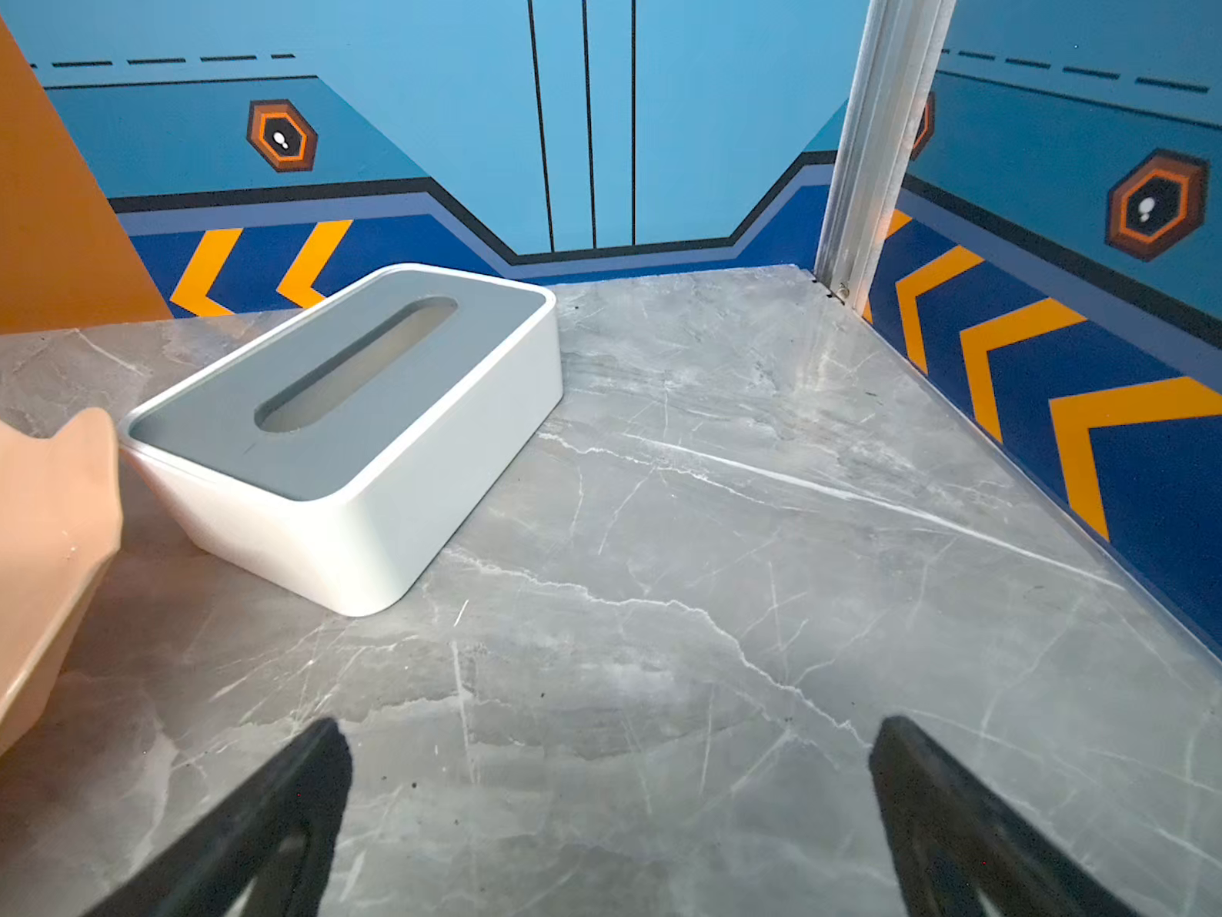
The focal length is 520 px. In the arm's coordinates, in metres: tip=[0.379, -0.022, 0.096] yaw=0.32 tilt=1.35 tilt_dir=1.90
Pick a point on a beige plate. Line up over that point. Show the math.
Beige plate: at (6, 502)
Going straight down, the gripper lands at: (627, 891)
Error right in the picture ≈ -0.257 m
Error up in the picture ≈ 0.109 m
Picture right, in the arm's axes = (cos(yaw), sin(yaw)) = (cos(0.32), sin(0.32)) = (0.949, 0.315)
Picture up, in the arm's axes = (-sin(yaw), cos(yaw)) = (-0.315, 0.949)
Move = error right · picture right + error up · picture up = -0.257 · (0.949, 0.315) + 0.109 · (-0.315, 0.949) = (-0.278, 0.022) m
Target = tip + move = (0.379, -0.022) + (-0.278, 0.022) = (0.101, 0.000) m
Distance to move = √((-0.278)² + 0.022²) = 0.279 m
Lined up already (within 0.02 m)? 0.279 ≥ 0.02, so no
